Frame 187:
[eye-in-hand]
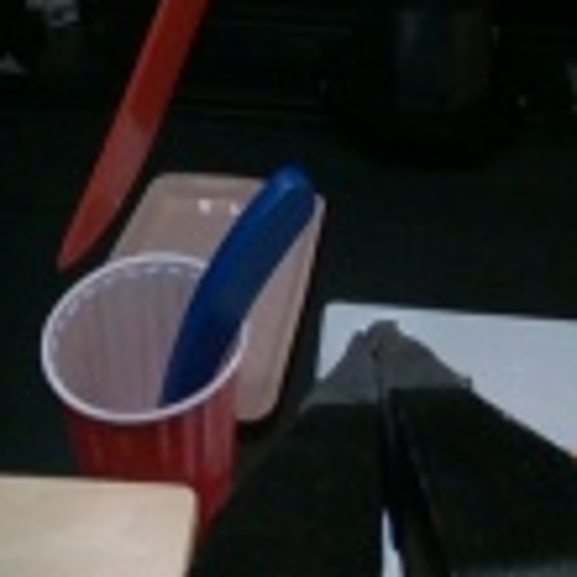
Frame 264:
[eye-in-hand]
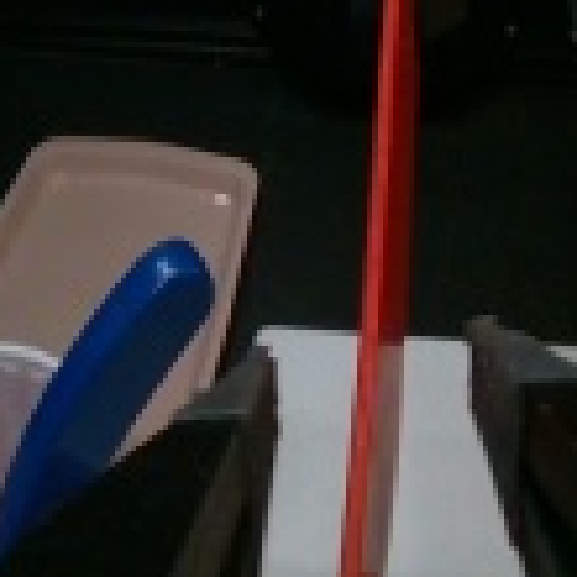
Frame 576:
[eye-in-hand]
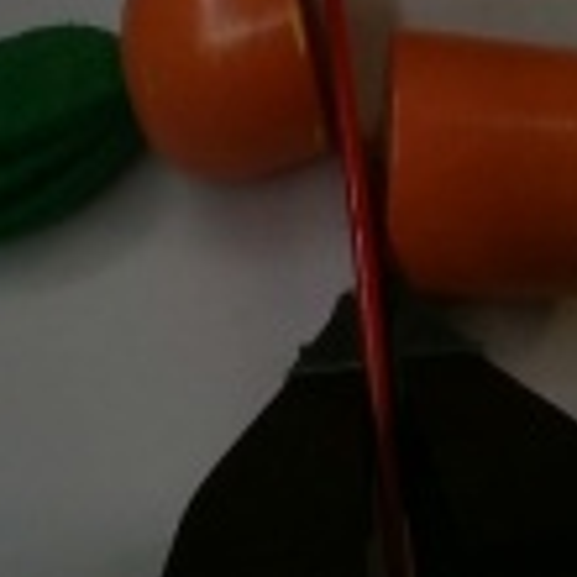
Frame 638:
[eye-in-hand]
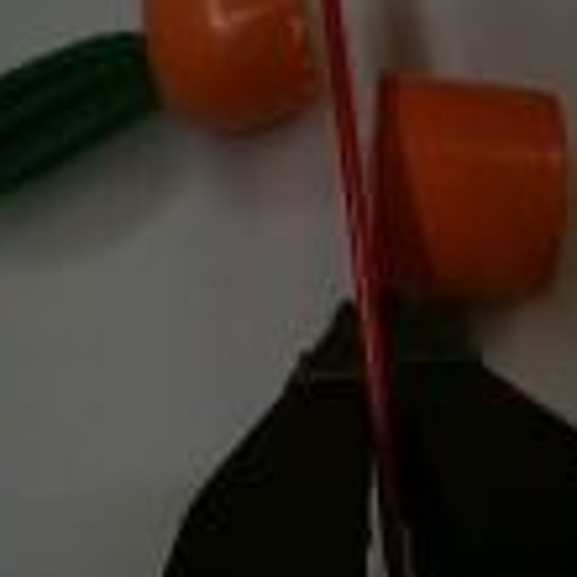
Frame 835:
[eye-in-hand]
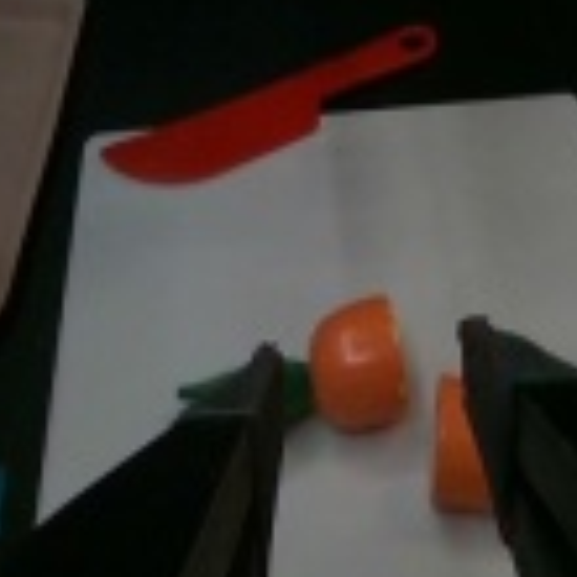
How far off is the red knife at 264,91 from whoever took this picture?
The red knife at 264,91 is at a depth of 454 mm.
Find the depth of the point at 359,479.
Looking through the camera, the point at 359,479 is about 322 mm away.
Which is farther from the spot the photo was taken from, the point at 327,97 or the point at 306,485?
Ranking the point at 327,97 and the point at 306,485 by depth, the farther comes out as the point at 327,97.
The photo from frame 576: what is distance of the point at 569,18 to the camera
Relative to the camera, the point at 569,18 sits at a depth of 166 mm.
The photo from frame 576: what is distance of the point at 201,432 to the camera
From the look of it, the point at 201,432 is 150 mm from the camera.
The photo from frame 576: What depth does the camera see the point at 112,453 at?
The point at 112,453 lies at roughly 150 mm from the camera.
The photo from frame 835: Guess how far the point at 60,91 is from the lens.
The distance from the camera to the point at 60,91 is 449 mm.
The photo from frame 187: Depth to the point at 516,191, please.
The estimated depth of the point at 516,191 from the camera is 674 mm.
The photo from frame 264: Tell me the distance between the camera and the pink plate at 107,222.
The picture puts the pink plate at 107,222 at a depth of 492 mm.
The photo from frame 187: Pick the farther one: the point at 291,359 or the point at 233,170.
Comparing the point at 291,359 with the point at 233,170, the object at greater depth is the point at 233,170.
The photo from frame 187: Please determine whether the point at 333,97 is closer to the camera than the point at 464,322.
no
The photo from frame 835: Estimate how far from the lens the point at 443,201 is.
The scene depth at the point at 443,201 is 404 mm.
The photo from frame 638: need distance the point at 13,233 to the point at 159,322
A string stretched from the point at 13,233 to the point at 159,322 would measure 38 mm.
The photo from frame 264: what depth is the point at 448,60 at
The point at 448,60 has a depth from the camera of 567 mm.
